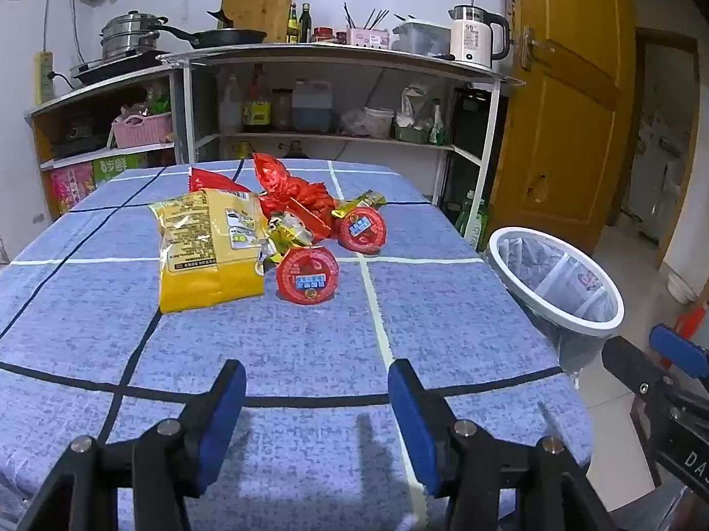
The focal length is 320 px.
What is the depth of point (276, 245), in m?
0.28
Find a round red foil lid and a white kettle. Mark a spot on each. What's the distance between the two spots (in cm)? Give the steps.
Round red foil lid: pixel (307, 272), depth: about 23.2 cm
White kettle: pixel (471, 35), depth: about 65.7 cm
Offset across the image: about 91.4 cm
Depth offset = 65.7 - 23.2 = 42.5 cm
Total distance = sqrt(offset across the image^2 + depth offset^2) = sqrt(91.4^2 + 42.5^2) = 100.8 cm
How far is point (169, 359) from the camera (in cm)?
18.6
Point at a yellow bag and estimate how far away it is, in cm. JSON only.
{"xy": [210, 231], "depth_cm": 23.4}
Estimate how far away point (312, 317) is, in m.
0.23
